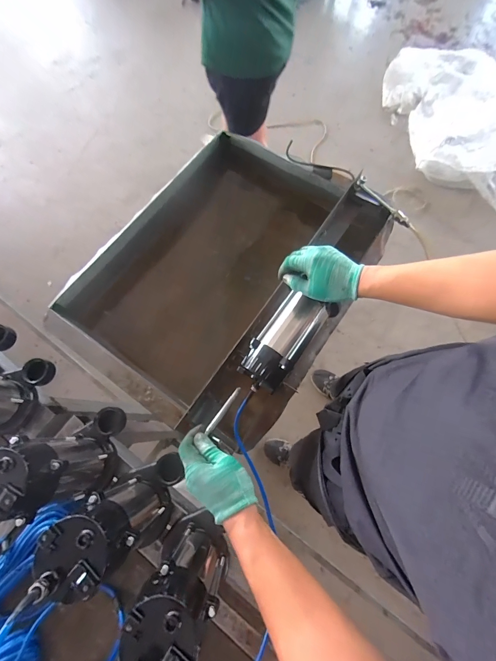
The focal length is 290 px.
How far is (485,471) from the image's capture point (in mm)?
194

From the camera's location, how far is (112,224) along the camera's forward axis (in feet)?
5.423

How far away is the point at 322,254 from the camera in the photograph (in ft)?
1.569

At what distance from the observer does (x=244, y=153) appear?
33.81 inches

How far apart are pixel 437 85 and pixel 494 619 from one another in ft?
8.473

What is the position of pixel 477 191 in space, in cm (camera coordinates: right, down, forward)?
(130.5, -79.1, 162.7)

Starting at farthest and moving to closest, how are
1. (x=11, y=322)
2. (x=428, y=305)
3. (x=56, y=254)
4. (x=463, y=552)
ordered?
(x=56, y=254) → (x=11, y=322) → (x=428, y=305) → (x=463, y=552)

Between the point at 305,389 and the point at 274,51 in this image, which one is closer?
the point at 274,51

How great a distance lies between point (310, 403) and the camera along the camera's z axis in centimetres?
136.1

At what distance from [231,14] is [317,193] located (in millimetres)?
600

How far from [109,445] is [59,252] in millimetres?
1463

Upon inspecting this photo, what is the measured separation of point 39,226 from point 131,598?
1.849 metres

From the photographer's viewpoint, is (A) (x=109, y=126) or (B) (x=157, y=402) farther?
(A) (x=109, y=126)

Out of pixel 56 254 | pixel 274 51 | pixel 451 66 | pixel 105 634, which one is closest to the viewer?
pixel 105 634

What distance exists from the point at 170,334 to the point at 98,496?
51.7cm

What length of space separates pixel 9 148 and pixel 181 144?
45.39 inches

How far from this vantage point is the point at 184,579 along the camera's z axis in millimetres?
356

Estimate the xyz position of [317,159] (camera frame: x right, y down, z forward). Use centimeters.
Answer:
(45.0, -110.4, 185.0)

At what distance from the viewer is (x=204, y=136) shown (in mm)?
1684

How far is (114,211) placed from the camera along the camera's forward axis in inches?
65.70

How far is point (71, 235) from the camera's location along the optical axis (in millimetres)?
1623

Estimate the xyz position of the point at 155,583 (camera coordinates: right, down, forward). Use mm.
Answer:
(-110, 301, 340)

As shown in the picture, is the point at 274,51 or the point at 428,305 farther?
the point at 274,51
